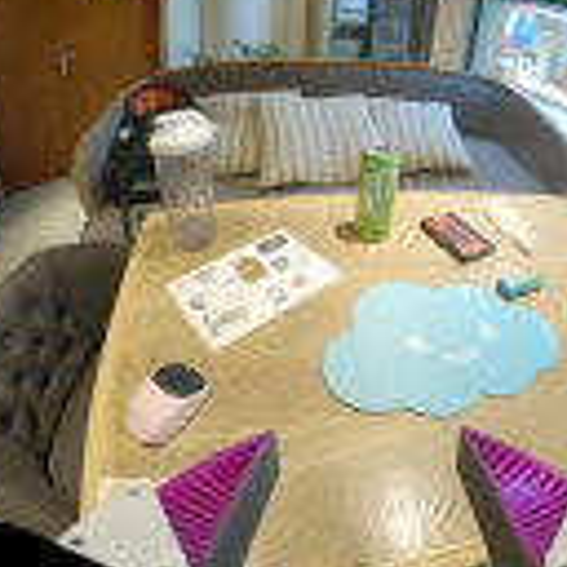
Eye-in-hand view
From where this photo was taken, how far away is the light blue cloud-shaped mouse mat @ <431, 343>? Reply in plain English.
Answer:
Looks like 44.3 centimetres.
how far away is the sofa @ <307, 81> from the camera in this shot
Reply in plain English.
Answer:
Looks like 147.1 centimetres.
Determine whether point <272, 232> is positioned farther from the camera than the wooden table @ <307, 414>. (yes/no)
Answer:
Yes.
